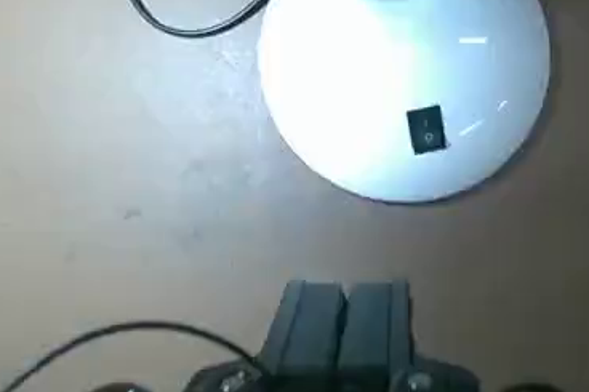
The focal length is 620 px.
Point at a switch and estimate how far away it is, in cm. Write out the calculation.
Position in the image: (424, 130)
Opposite edges: (423, 108), (430, 151)
Span in the image = sqrt((430 - 423)^2 + (151 - 108)^2) = 44 px
Physical span ≈ 2.0 cm
Distance = focal length * physical span / span in the image = 620 * 2.0 / 44 = 28.2 cm
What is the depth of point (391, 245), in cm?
30.0
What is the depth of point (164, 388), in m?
0.293
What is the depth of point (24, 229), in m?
0.295
